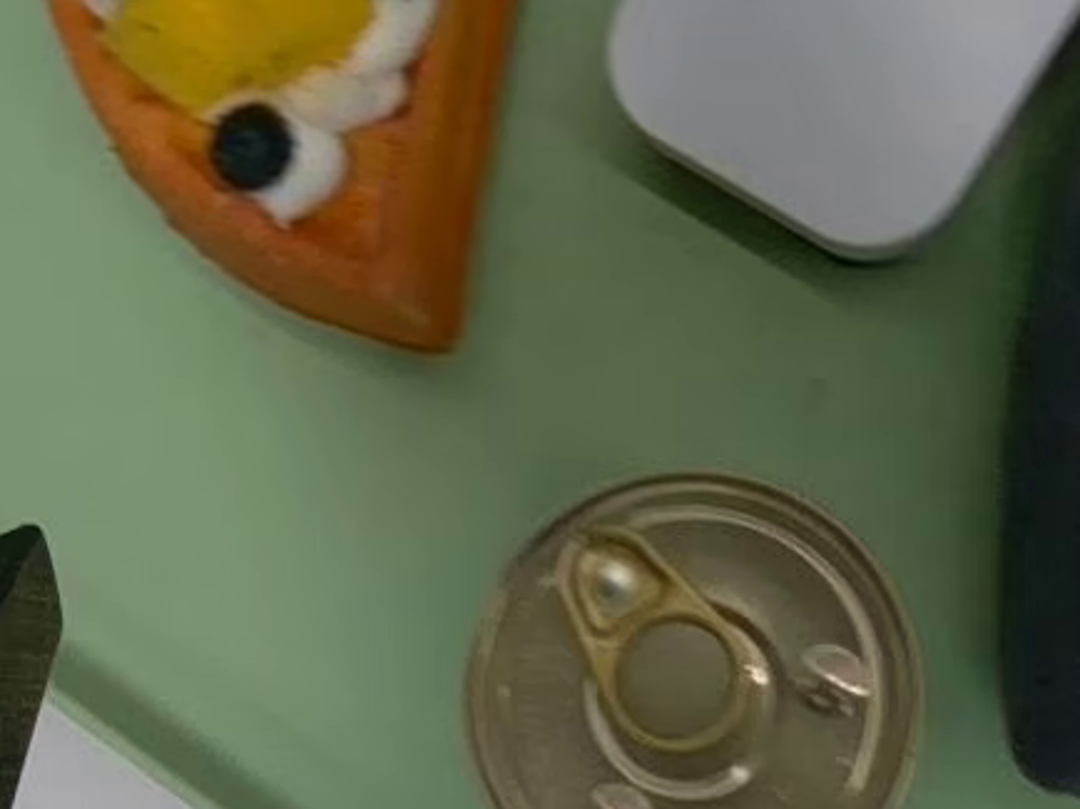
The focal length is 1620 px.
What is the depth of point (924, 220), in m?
0.24
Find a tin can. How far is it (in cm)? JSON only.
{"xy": [688, 683], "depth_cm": 23.5}
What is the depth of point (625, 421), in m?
0.27
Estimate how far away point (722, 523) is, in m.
0.23
